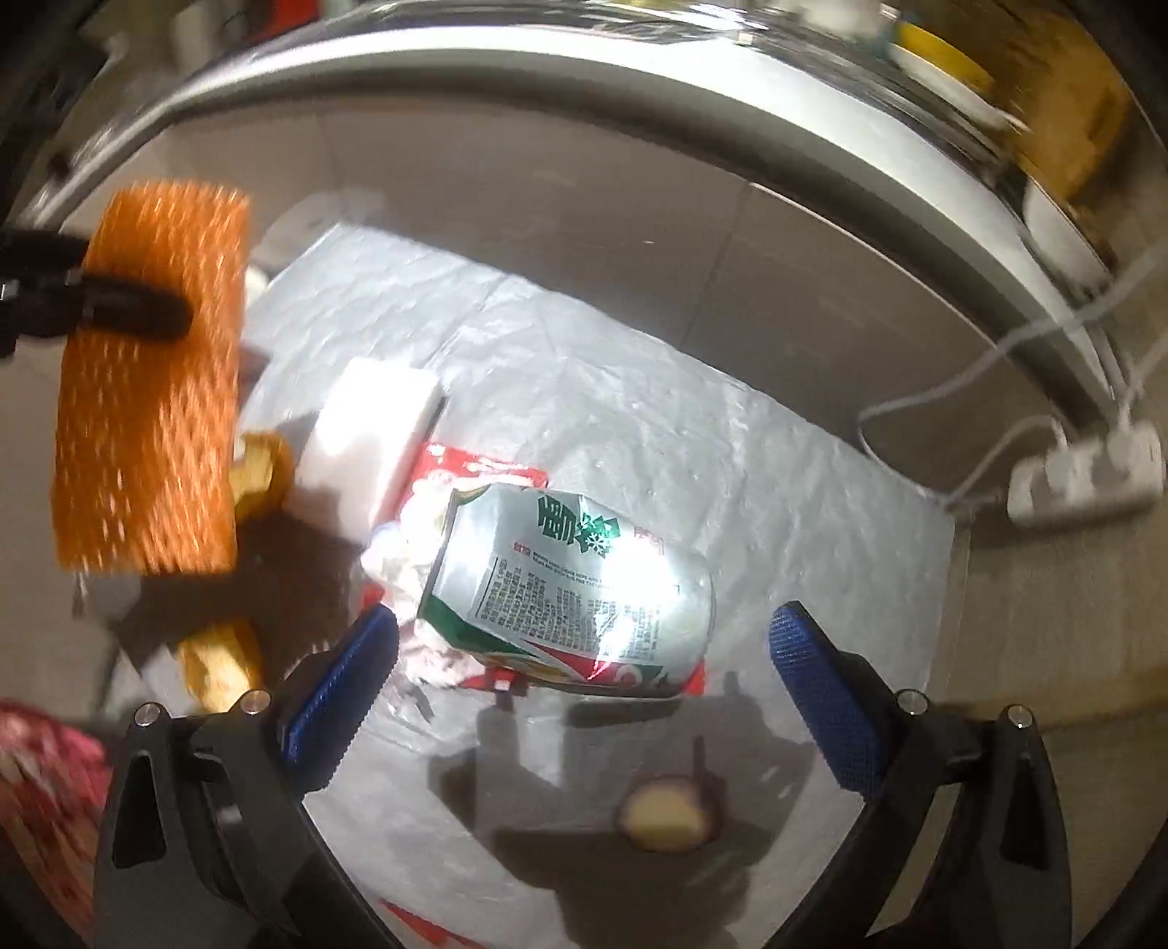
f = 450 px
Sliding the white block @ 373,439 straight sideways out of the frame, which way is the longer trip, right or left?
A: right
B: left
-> A: right
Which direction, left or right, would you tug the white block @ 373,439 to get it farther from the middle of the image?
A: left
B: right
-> A: left
